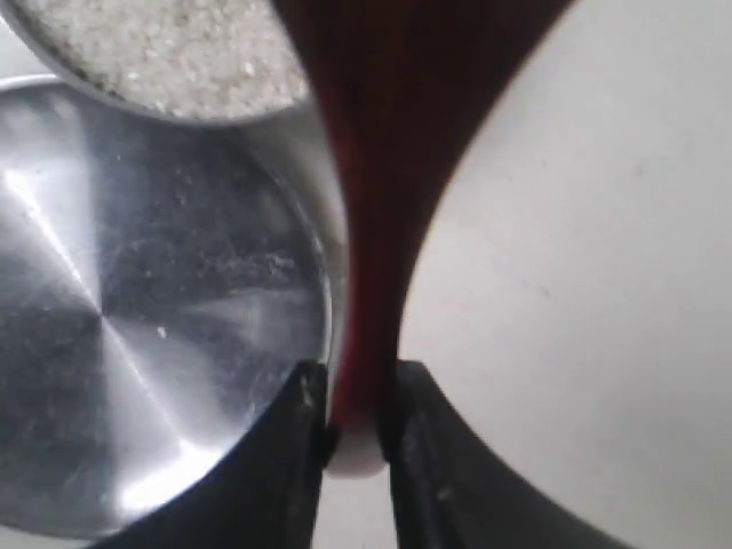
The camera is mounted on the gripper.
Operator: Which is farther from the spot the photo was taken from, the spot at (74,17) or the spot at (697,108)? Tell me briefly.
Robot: The spot at (697,108) sits farther back.
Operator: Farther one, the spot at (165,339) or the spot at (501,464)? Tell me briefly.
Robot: The spot at (165,339) lies farther out.
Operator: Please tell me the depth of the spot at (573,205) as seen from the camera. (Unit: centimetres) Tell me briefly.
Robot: It's roughly 26.1cm from the lens.
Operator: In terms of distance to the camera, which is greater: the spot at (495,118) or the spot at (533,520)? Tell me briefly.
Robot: The more distant is the spot at (495,118).
